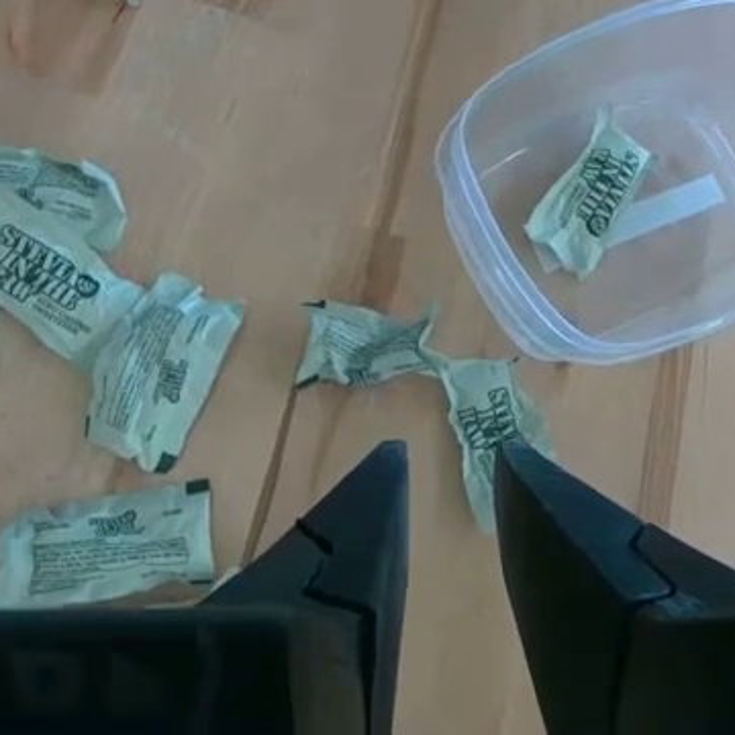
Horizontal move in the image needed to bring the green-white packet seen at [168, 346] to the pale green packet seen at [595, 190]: right.
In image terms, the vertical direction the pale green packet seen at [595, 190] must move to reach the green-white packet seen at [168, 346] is down.
